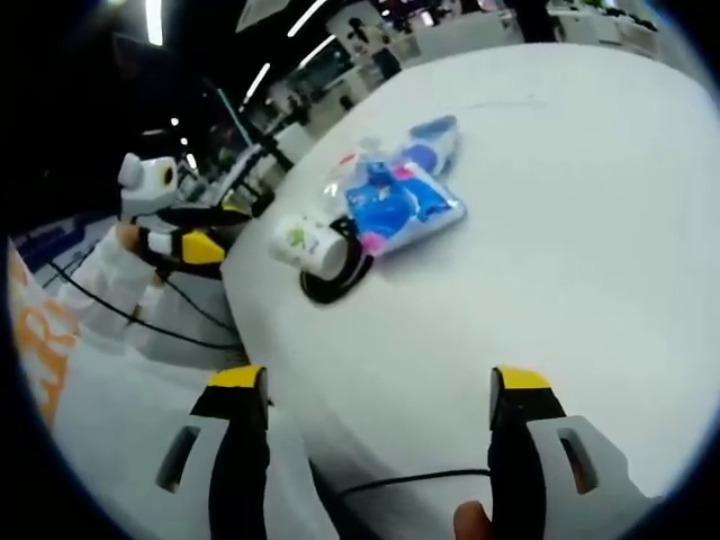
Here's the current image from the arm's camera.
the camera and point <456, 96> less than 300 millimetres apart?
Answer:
no
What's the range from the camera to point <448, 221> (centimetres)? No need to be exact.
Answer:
22
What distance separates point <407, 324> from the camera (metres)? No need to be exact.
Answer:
0.20
